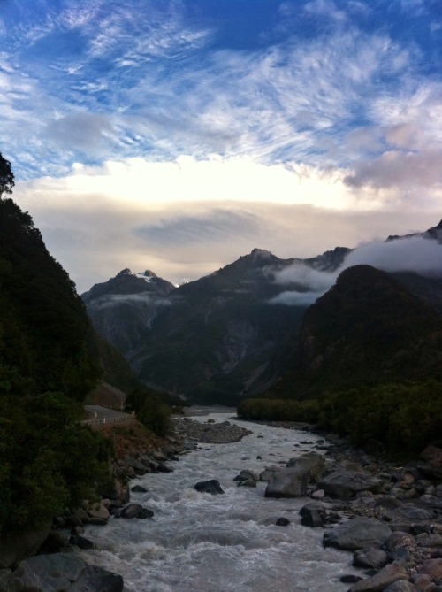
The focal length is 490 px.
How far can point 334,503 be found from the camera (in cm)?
3538

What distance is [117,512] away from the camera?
30891mm

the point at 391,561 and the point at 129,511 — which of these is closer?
the point at 391,561

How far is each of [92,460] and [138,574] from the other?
638 centimetres

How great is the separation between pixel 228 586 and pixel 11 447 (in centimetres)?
1130

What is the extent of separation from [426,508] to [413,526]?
682 centimetres

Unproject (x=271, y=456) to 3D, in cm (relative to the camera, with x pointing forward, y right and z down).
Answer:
(6172, 638, 2007)

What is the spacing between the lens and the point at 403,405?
2322 inches

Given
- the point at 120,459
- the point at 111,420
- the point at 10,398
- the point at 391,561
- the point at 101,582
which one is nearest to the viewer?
the point at 101,582

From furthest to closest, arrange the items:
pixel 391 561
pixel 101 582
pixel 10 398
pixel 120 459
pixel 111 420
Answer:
pixel 111 420 → pixel 120 459 → pixel 10 398 → pixel 391 561 → pixel 101 582

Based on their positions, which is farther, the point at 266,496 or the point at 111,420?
the point at 111,420

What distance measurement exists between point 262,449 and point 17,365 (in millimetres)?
35921

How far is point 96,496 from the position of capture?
27.6 metres

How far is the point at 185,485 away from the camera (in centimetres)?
4059

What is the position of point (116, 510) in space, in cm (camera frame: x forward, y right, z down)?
(3141, -669, 1365)

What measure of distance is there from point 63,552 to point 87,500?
27.8 feet

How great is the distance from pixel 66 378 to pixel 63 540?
31.2 metres

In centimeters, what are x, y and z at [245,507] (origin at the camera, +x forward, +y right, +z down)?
(3388, 167, 1455)

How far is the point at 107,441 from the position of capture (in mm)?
35781

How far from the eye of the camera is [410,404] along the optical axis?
193 feet

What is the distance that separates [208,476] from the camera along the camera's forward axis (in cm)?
4522

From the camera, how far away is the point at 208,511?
3272 centimetres

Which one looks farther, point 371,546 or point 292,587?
point 371,546
